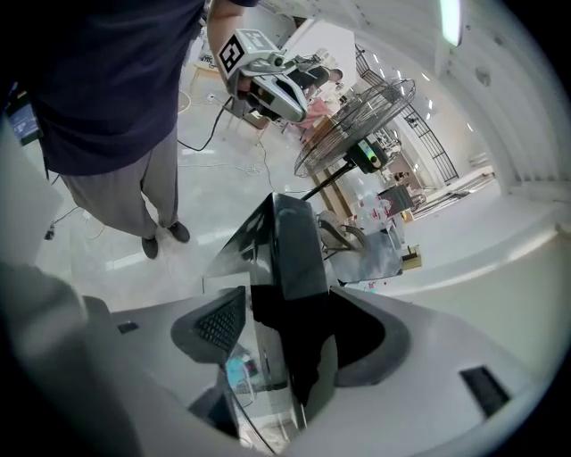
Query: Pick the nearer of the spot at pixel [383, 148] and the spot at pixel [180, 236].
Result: the spot at pixel [383, 148]
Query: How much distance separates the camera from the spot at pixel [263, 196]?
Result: around 1405 millimetres
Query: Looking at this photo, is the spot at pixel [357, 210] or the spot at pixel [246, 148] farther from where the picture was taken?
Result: the spot at pixel [357, 210]
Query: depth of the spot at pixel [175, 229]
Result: around 754 millimetres
